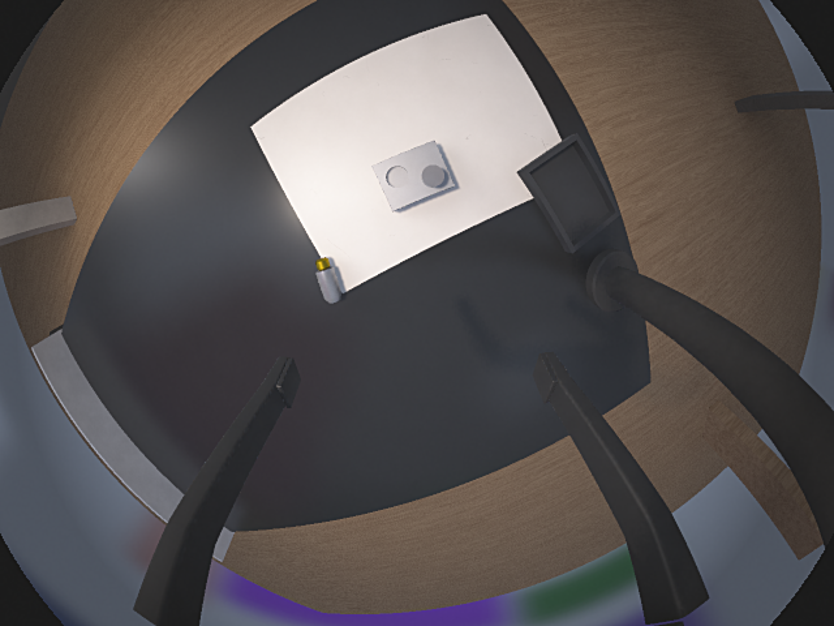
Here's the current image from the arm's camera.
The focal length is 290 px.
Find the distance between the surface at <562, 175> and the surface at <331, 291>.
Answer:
about 32.0 centimetres
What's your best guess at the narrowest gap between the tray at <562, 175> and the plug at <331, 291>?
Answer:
about 24.9 centimetres
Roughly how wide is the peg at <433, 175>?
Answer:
about 2.4 centimetres
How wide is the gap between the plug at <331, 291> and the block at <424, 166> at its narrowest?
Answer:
about 9.5 centimetres
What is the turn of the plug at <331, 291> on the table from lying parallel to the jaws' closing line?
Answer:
about 77°
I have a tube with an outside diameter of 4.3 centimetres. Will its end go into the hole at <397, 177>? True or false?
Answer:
false
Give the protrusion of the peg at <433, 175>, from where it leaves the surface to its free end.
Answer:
about 1.5 centimetres
